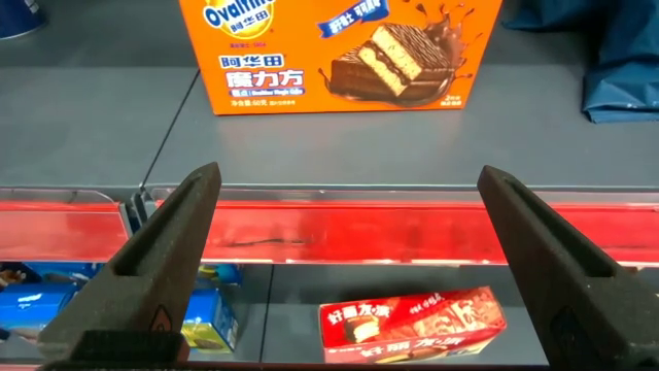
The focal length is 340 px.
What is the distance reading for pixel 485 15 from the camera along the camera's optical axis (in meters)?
0.202

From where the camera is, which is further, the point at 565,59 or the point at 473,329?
the point at 473,329

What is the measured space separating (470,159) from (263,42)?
0.155m

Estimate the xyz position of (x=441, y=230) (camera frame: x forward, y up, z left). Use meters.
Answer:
(0.205, -0.028, -0.069)

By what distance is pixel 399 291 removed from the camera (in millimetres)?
589

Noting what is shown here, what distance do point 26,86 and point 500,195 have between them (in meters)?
0.364

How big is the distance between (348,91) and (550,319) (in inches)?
7.58

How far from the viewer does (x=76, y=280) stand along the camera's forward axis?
493 mm

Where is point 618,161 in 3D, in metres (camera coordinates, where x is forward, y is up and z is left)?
(0.218, 0.015, -0.189)

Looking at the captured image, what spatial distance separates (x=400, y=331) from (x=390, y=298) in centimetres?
4.6

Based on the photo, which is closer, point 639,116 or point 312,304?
point 639,116

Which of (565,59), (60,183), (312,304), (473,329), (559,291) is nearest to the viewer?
(559,291)

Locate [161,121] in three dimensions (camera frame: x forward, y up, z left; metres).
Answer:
(0.251, 0.047, 0.125)

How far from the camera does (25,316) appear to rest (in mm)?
445

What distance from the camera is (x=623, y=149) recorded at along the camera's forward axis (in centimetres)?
22.5

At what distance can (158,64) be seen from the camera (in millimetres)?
301

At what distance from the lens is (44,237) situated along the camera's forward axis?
20.9cm

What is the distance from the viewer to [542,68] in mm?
288

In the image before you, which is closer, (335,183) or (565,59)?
(335,183)

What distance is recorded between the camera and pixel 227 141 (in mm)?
237

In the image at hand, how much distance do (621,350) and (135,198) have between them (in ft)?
0.751

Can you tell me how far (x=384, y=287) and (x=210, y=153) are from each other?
1.492 feet

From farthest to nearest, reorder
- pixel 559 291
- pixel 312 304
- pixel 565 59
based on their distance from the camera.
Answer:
1. pixel 312 304
2. pixel 565 59
3. pixel 559 291
